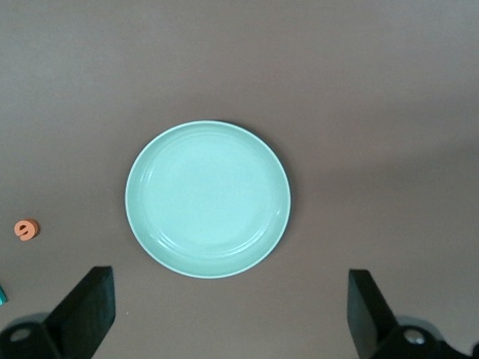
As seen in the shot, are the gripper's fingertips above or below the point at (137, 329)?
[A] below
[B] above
B
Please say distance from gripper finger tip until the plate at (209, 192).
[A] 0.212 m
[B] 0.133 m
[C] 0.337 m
C
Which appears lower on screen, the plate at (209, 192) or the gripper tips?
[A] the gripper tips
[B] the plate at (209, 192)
A
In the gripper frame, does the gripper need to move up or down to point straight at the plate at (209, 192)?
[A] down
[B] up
A
